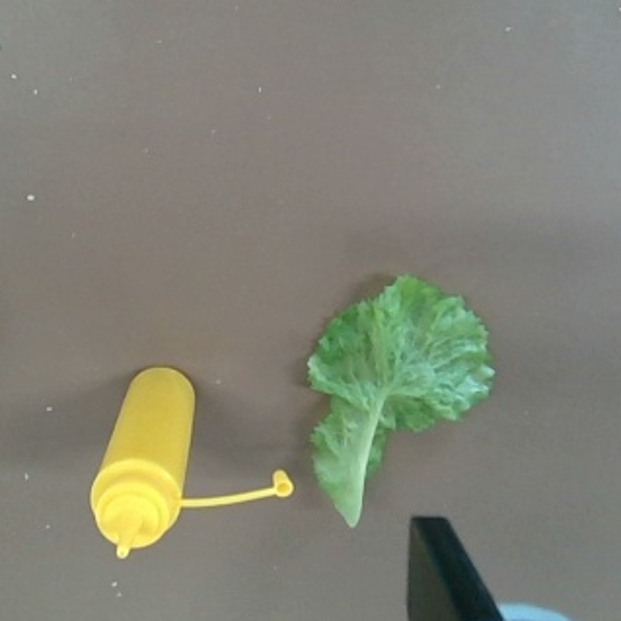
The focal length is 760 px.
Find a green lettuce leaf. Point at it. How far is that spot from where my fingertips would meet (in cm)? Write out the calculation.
Where the fingertips would meet: pixel (194, 532), depth ≈ 16.4 cm
Green lettuce leaf: pixel (401, 361), depth ≈ 50.3 cm
Ahead = object depth − fingertip depth = 50.3 − 16.4 = 33.9 cm
Right of the fingertips ≈ 11.6 cm
Down from the fingertips ≈ 0.9 cm
Distance = √(ahead² + right² + down²) = √(33.9² + 11.6² + 0.9²) = 35.8 cm
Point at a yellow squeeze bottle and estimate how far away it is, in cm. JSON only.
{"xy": [137, 487], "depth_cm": 37.9}
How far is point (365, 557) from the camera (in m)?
0.562
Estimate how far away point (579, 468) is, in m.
0.548
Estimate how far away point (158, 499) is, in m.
0.379
